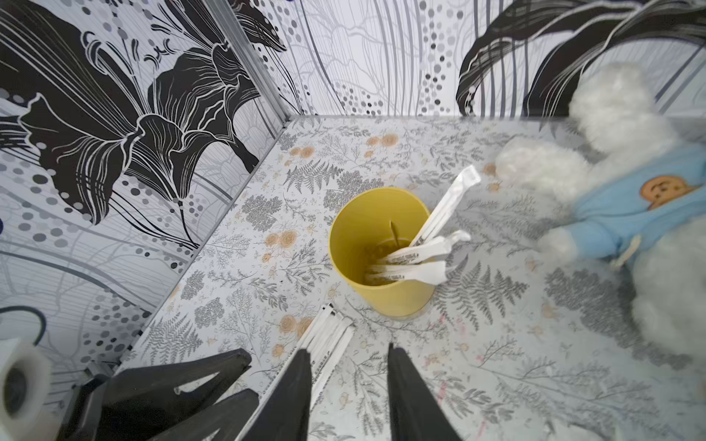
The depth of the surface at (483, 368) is 30 centimetres.
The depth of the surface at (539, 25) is 38 centimetres.
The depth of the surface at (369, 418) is 31 centimetres.
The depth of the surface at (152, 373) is 16 centimetres.
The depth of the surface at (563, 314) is 30 centimetres.
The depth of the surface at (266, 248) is 52 centimetres.
